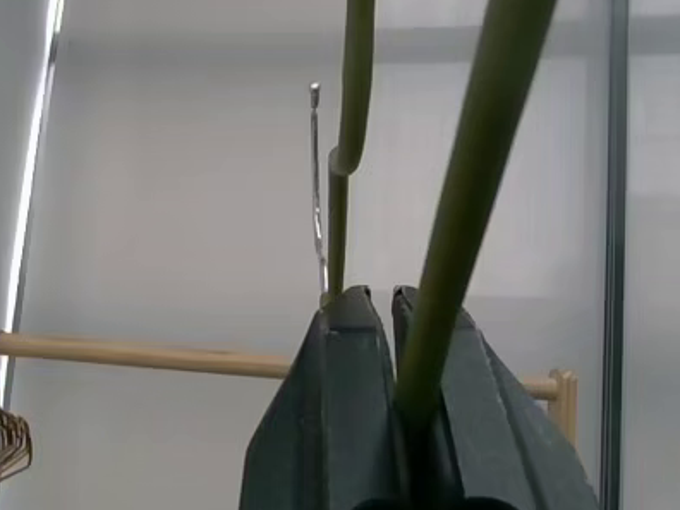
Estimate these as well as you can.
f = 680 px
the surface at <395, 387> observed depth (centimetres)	6.9
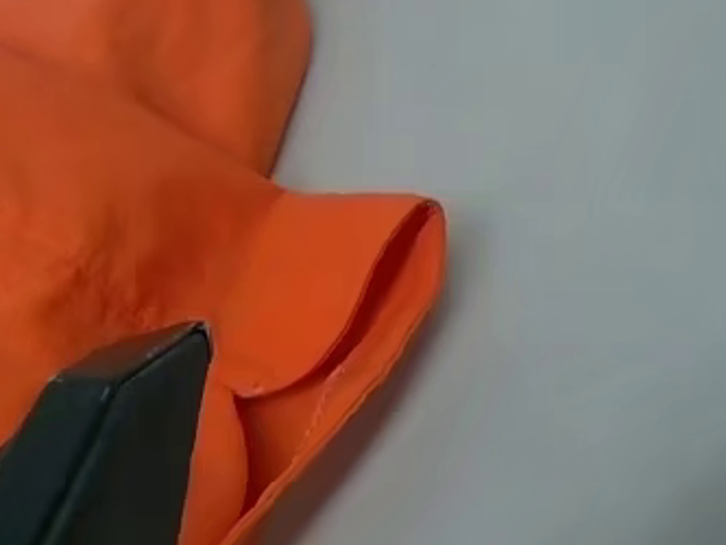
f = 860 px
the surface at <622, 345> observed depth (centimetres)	18.7
